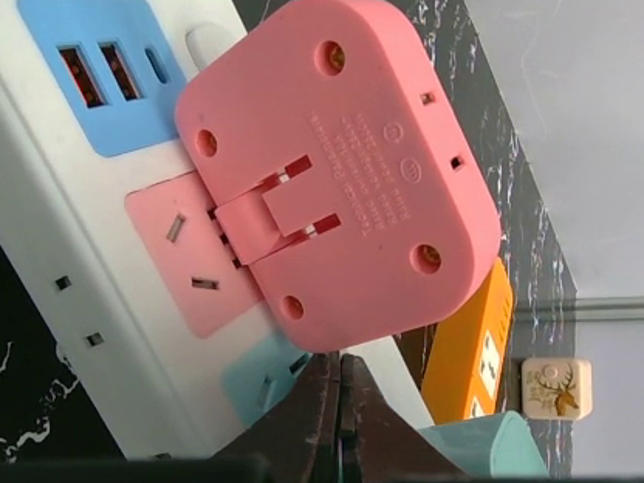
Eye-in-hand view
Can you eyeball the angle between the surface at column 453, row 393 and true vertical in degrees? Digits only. 2
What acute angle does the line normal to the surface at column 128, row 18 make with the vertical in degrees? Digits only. 12
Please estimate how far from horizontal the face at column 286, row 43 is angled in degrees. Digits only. 90
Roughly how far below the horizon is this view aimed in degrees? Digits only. 31
